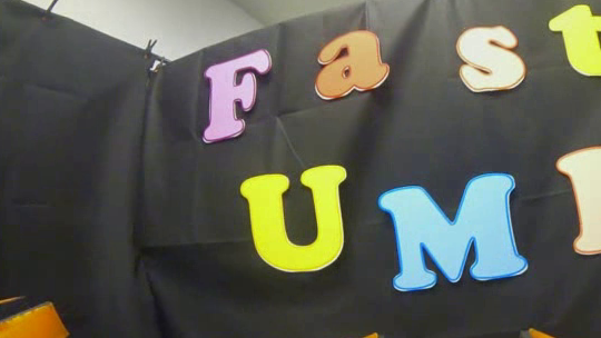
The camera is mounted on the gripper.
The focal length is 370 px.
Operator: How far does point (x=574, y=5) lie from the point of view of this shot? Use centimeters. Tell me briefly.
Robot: Relative to the camera, point (x=574, y=5) sits at a depth of 81.0 cm.
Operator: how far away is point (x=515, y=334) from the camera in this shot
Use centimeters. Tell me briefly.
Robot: Point (x=515, y=334) sits 70.7 cm from the camera.
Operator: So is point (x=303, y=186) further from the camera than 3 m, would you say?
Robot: Nope.
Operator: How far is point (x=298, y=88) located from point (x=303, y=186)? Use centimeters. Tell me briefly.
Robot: The actual distance between point (x=298, y=88) and point (x=303, y=186) is close to 34.7 cm.
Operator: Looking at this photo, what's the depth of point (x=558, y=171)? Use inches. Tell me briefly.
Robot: The distance from the camera to point (x=558, y=171) is 29.3 in.
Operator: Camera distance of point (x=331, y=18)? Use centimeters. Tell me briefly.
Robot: Measured from the camera, point (x=331, y=18) is 114.9 cm away.
